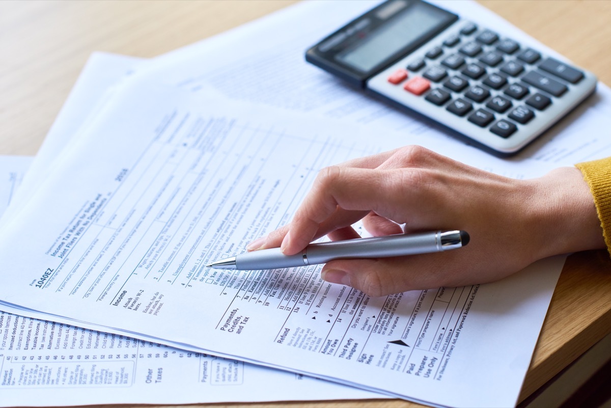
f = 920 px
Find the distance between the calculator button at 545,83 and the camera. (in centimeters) That's 55.6 centimeters.
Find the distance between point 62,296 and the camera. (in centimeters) That's 46.6 centimeters.
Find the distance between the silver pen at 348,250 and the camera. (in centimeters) That's 45.0 centimeters.
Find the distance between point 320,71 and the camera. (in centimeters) That's 62.3 centimeters.
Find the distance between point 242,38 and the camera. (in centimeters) That's 65.1 centimeters.
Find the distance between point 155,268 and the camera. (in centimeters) That's 47.7 centimeters.
